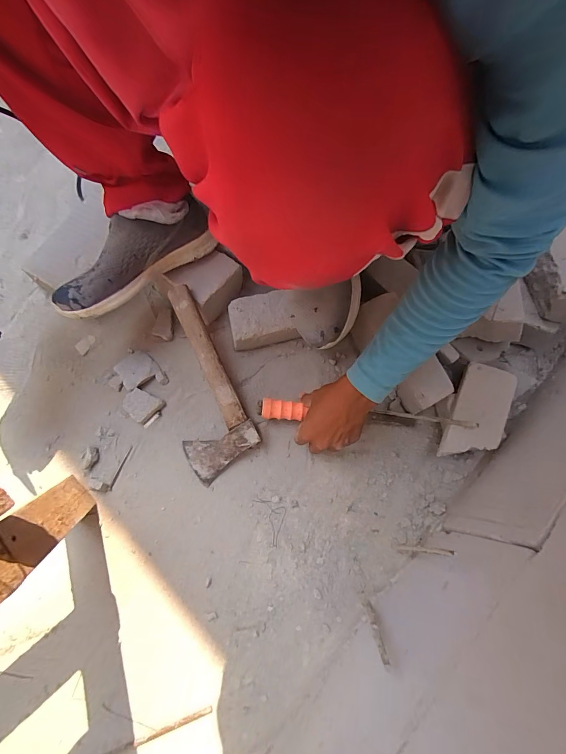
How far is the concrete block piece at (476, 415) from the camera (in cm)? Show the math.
Edges: (478, 362), (453, 454)
Physical span ≈ 14.7 cm
Span in the image = √((478 - 453)² + (454 - 362)²) = 95 px
Focal length ≈ 350 px
Distance = focal length · physical span / span in the image = 350 · 14.7 / 95 = 54.2 cm
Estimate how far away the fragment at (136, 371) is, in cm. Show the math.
Edges: (120, 383), (154, 360)
Physical span ≈ 7.2 cm
Span in the image = √((154 - 120)² + (383 - 360)²) = 41 px
Distance = focal length · physical span / span in the image = 350 · 7.2 / 41 = 61.5 cm
